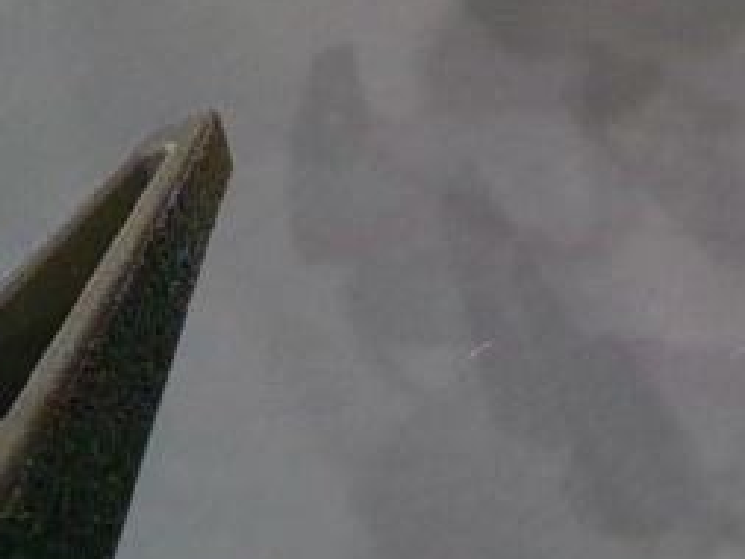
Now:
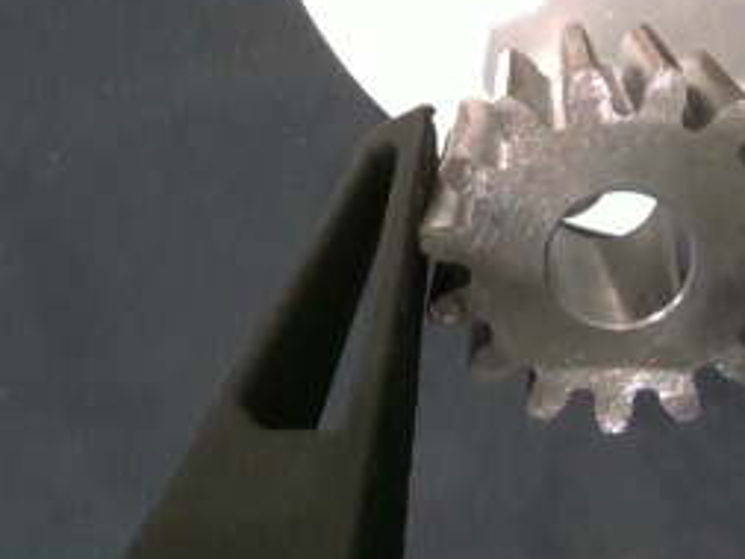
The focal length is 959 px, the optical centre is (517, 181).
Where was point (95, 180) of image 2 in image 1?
out of view
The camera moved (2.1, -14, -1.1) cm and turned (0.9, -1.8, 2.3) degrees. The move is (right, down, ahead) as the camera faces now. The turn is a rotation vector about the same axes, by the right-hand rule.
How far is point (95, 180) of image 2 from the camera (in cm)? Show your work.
Same point in image 1: out of view, so can't triangulate
Estimated depth ≈ 16.3 cm
